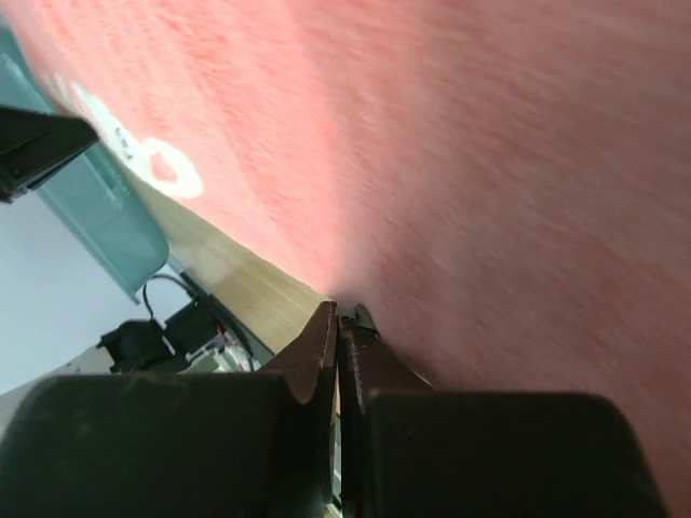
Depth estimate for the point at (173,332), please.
57.2 cm
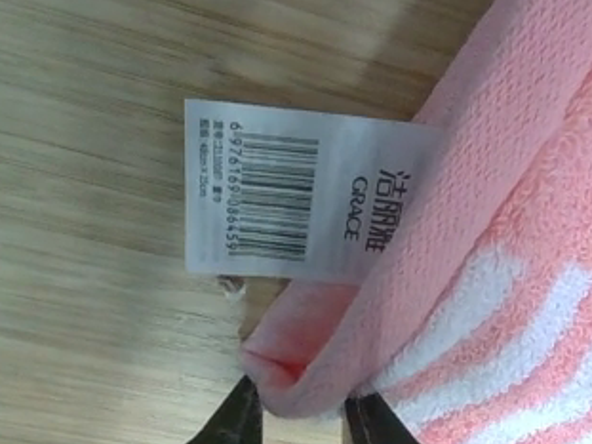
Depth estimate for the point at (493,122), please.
10.9 cm
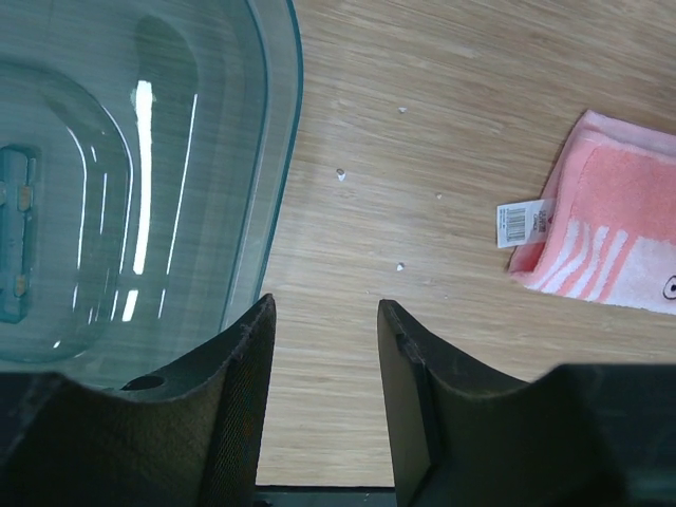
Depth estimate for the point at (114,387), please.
28.2 cm
